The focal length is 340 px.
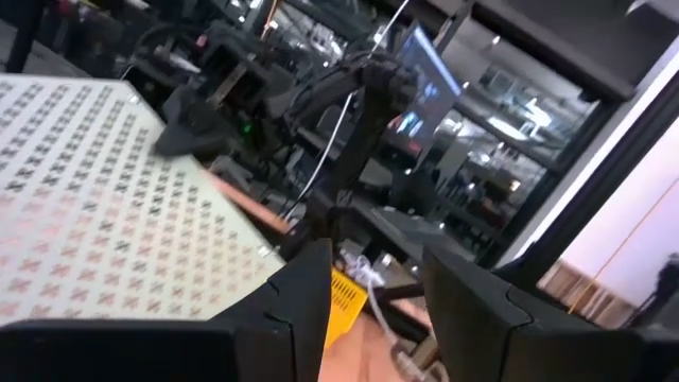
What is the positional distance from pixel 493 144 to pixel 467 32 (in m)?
1.155

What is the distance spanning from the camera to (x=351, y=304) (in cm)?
60.9

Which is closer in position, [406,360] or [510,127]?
[406,360]

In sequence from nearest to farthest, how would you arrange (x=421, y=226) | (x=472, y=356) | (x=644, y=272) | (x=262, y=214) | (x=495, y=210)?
1. (x=472, y=356)
2. (x=262, y=214)
3. (x=421, y=226)
4. (x=644, y=272)
5. (x=495, y=210)

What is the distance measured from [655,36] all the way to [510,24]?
125.9 centimetres

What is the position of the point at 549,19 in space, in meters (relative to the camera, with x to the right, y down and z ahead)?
(1.947, -1.639, 3.199)

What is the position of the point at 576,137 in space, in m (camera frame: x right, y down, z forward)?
(2.363, -0.567, 3.430)

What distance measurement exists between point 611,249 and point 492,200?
3.468 ft

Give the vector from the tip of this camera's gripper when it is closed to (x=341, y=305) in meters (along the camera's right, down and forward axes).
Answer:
(-0.012, 0.180, 0.505)

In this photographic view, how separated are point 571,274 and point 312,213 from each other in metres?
3.173

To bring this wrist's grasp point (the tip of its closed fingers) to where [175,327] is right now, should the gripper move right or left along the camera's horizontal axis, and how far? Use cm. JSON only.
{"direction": "left", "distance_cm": 2.7}

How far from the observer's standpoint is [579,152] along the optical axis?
342.9 centimetres

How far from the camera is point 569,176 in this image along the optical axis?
134.51 inches

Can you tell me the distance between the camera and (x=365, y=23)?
3.297 meters

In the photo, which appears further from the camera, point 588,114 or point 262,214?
point 588,114

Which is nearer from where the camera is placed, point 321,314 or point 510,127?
point 321,314

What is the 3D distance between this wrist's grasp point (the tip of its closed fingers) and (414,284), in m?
0.591

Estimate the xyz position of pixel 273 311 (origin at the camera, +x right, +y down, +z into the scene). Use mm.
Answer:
(-12, 21, 62)

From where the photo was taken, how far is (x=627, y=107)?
10.711ft

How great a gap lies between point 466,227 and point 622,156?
10.349 ft

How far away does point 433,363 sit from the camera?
587 millimetres

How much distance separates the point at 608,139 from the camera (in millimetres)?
3330

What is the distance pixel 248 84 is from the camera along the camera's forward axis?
361 millimetres

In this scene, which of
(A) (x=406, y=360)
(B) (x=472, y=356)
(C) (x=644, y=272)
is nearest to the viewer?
(B) (x=472, y=356)

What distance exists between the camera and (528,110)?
344.6 centimetres

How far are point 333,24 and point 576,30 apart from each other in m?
2.285

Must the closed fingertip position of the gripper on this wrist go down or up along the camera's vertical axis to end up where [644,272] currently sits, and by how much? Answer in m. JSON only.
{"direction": "down", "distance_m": 0.637}
